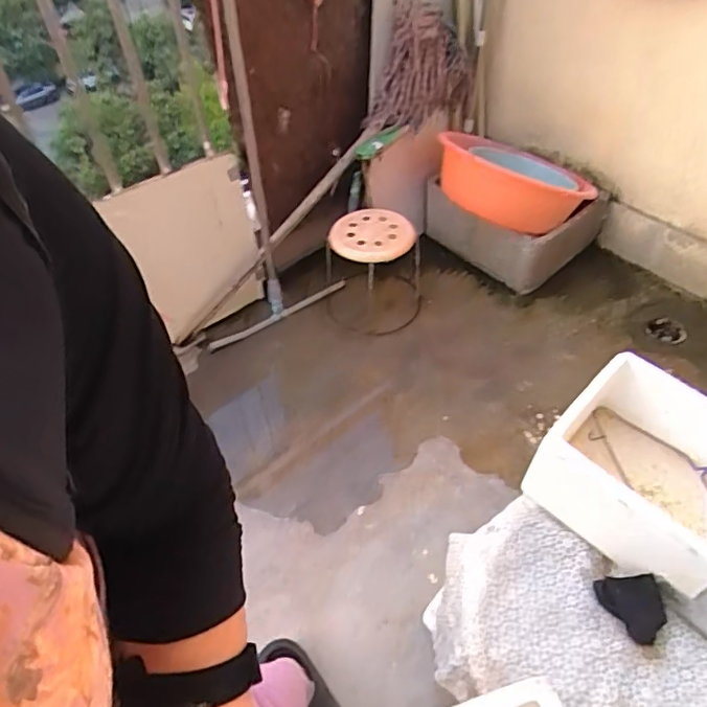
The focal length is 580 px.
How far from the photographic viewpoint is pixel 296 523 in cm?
133.1

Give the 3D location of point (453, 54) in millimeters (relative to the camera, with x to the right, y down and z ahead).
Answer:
(242, -723, 1415)

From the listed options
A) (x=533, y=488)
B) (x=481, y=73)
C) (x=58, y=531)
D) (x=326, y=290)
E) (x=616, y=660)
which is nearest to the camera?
(x=58, y=531)

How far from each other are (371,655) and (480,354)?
0.855 metres

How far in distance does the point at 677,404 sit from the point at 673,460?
0.385 ft

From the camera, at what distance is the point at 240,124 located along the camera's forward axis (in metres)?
1.629

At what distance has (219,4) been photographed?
4.706ft

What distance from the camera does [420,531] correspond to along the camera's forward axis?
131.2cm

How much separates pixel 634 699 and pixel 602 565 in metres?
0.210

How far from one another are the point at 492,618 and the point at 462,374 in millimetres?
818

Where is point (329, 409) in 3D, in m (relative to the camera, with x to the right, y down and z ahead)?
(-0.074, 0.177, 1.847)

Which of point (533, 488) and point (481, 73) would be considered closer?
point (533, 488)

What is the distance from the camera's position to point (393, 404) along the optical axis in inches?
70.56

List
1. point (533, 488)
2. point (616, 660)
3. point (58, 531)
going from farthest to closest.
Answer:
point (533, 488), point (616, 660), point (58, 531)

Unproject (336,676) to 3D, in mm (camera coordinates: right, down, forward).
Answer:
(-33, 621, 1124)

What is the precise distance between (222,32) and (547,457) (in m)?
1.282

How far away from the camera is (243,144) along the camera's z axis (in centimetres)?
168.9

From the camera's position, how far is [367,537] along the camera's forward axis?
131.9cm

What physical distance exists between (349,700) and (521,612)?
367 millimetres

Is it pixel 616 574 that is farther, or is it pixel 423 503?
pixel 423 503

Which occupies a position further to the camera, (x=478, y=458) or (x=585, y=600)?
(x=478, y=458)

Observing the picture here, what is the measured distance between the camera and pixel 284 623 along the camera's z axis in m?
1.199

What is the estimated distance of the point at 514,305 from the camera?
66.56 inches
